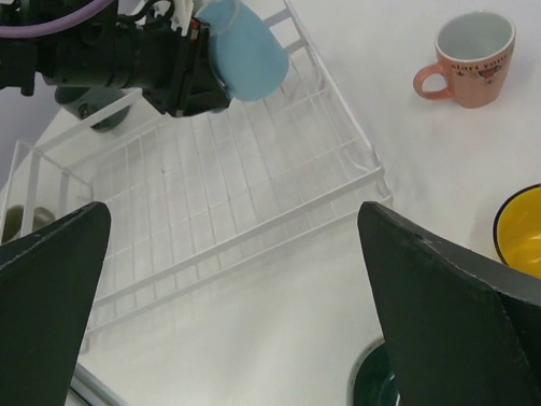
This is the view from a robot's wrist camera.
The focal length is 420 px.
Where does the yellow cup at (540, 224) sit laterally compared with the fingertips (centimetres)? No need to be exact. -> Right: 25 centimeters
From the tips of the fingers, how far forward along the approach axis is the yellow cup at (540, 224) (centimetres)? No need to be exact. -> 9 centimeters
